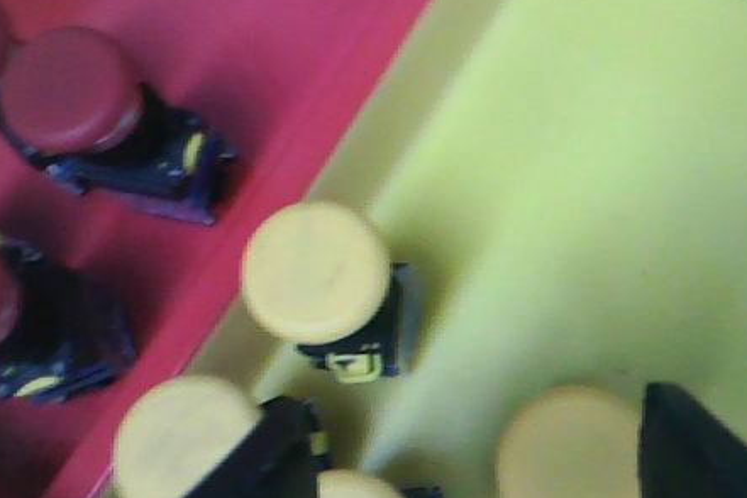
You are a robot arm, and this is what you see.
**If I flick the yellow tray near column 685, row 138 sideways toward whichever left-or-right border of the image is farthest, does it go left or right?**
Left.

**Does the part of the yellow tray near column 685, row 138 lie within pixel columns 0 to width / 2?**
No.

